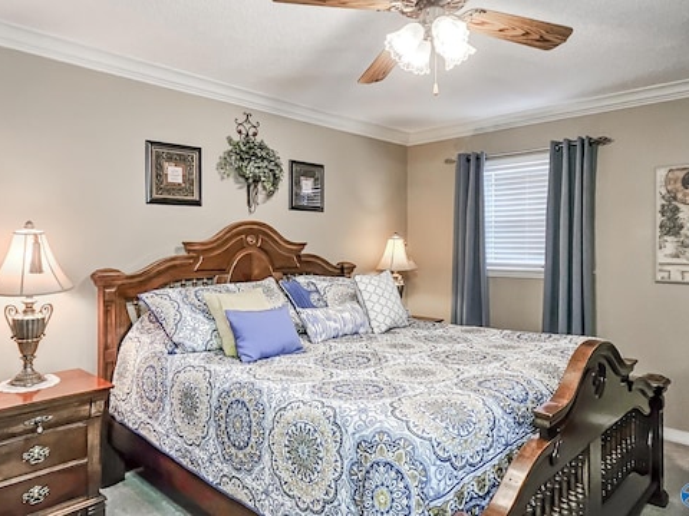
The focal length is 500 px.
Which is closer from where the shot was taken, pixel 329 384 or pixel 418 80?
pixel 329 384

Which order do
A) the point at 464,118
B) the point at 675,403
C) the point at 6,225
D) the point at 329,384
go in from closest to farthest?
the point at 329,384 < the point at 6,225 < the point at 675,403 < the point at 464,118

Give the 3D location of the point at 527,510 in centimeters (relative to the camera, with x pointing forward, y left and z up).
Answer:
(161, -58, -80)

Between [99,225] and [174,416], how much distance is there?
1.26 m

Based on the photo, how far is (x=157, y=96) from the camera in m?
3.12

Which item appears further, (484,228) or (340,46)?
(484,228)

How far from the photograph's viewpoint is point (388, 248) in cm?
456

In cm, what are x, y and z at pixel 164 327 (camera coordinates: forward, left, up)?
(265, 98, -38)

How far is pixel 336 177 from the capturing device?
4379 millimetres

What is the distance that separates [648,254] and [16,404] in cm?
403

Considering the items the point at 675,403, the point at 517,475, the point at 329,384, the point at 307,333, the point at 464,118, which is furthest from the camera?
the point at 464,118

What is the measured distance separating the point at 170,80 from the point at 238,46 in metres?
0.65

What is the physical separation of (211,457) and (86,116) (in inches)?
80.1

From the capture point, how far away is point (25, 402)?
210 centimetres

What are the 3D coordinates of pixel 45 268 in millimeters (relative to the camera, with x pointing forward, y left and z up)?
(2353, 1467, -52)

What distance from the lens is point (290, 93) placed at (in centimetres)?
365

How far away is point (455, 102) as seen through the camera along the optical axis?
3.97 metres

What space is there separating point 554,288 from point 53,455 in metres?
3.56

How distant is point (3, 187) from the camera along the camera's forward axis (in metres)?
2.48

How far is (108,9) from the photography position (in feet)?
7.55

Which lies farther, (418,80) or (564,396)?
(418,80)

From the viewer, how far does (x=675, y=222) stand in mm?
3603

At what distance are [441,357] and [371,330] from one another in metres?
0.82
